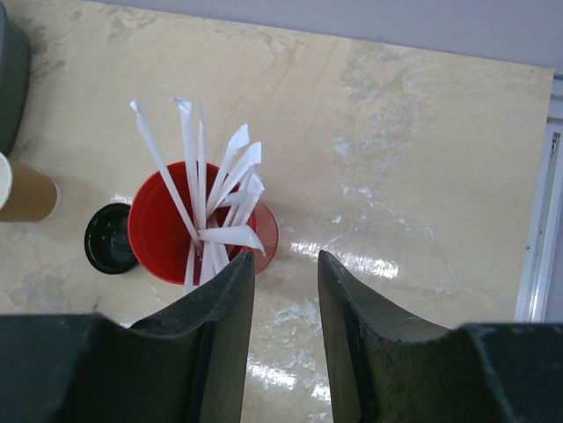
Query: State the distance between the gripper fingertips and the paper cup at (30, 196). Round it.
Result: About 16 inches.
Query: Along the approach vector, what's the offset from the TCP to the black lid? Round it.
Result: Approx. 6 inches.
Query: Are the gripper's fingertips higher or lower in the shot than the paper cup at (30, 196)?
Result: In the shot, the gripper's fingertips appear lower than the paper cup at (30, 196).
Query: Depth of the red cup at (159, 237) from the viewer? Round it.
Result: The red cup at (159, 237) sits about 13 inches away.
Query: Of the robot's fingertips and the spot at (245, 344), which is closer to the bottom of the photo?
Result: The spot at (245, 344) is nearer the bottom of the photo than the robot's fingertips.
